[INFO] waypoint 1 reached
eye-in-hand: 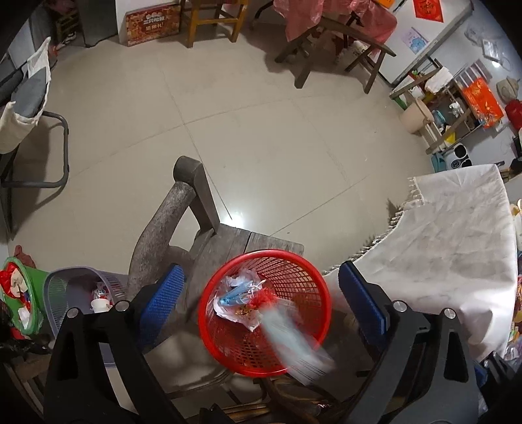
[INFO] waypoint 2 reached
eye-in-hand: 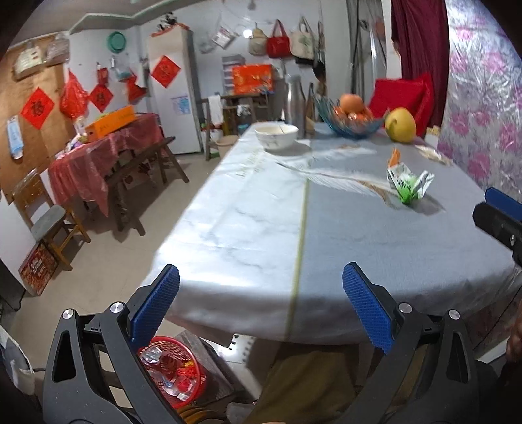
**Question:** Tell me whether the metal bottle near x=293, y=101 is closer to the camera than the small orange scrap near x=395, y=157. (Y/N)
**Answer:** N

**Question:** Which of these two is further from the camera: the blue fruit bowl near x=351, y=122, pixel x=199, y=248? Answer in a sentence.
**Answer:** The blue fruit bowl near x=351, y=122 sits farther back.

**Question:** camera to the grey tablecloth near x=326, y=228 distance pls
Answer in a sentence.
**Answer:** The depth is 10.5in.

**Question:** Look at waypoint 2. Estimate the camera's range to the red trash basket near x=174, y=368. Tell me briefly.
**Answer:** Approximately 14.8in.

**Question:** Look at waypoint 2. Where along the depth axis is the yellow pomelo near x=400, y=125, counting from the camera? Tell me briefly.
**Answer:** Estimated at 20.4in.

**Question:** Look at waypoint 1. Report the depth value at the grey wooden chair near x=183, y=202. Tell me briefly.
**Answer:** Around 8.8in.

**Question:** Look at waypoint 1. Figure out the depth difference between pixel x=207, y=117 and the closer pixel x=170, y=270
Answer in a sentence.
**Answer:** Pixel x=207, y=117 sits 27.8in further back.

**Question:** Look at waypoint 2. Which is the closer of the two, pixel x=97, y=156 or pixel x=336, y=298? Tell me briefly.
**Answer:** pixel x=336, y=298

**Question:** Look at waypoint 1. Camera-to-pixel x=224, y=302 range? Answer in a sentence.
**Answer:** I'd say 13.3in.

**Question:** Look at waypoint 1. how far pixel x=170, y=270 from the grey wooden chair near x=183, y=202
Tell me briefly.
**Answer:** About 5.4in, straight-line.

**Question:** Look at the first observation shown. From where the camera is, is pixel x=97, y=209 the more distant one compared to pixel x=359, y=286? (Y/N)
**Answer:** Y

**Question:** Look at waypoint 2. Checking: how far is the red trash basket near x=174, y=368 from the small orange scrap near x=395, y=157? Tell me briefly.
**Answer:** Just about 30.4in.

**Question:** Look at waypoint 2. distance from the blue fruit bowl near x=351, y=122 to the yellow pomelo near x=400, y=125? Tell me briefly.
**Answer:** Best guess: 7.7in.

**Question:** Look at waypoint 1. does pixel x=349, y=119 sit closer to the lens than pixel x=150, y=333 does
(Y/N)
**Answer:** N

